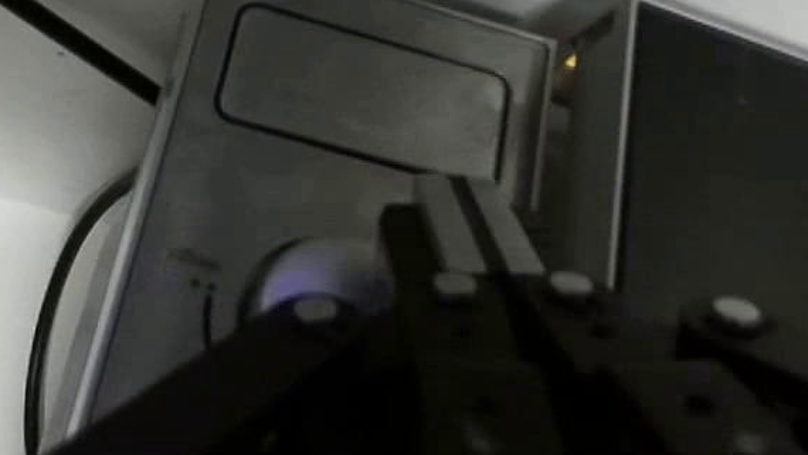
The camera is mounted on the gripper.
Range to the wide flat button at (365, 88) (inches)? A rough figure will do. Its depth is about 8 inches.
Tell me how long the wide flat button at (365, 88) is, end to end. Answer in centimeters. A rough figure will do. Estimated 6 centimeters.
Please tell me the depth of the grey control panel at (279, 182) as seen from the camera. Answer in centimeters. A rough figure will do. It's about 19 centimeters away.
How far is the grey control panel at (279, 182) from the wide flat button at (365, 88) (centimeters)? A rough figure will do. They're about 3 centimeters apart.
